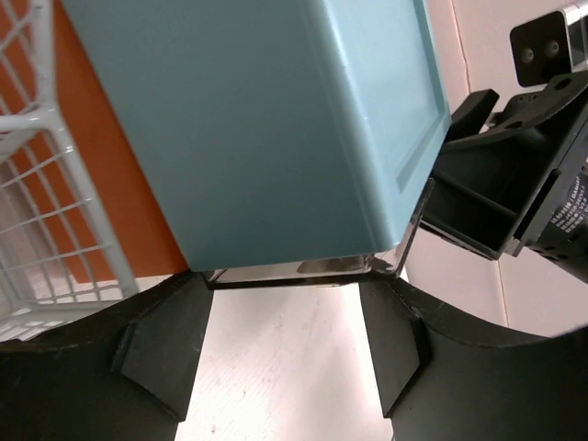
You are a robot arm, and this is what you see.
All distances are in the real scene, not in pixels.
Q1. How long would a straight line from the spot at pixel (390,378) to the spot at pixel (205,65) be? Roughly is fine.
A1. 4 inches

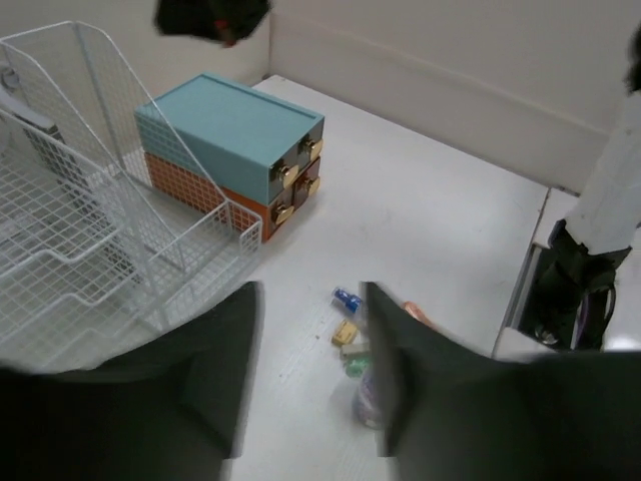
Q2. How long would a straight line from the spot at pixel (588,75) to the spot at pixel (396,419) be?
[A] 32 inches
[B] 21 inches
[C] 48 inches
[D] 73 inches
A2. A

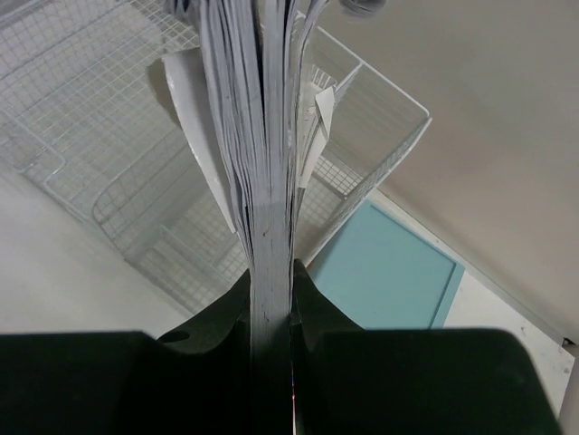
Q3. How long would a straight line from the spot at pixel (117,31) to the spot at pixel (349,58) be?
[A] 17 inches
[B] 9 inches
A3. A

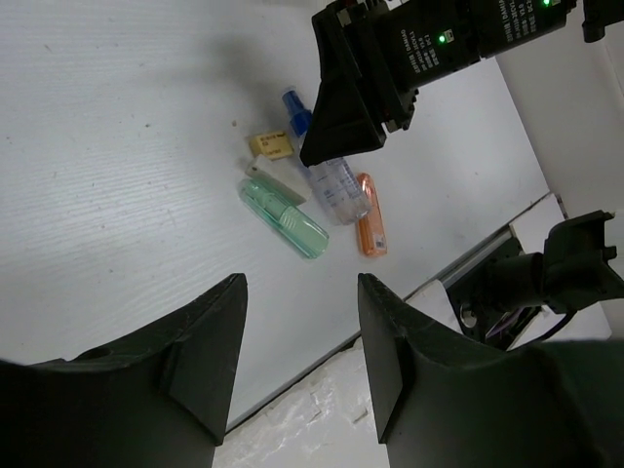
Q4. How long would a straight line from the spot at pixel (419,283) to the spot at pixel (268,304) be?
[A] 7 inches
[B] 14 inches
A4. A

